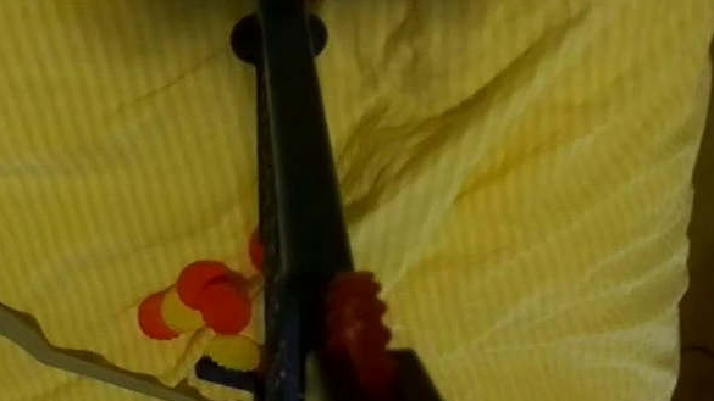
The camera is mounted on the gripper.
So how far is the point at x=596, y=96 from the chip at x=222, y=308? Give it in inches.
8.8 inches.
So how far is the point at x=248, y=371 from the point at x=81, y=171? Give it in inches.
6.5 inches.
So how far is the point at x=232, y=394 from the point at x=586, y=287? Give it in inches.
8.5 inches.
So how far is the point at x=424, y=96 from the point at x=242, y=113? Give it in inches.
3.5 inches.
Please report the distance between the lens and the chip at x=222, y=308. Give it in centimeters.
50.3 centimeters.
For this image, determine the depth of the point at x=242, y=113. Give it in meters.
0.449 meters.
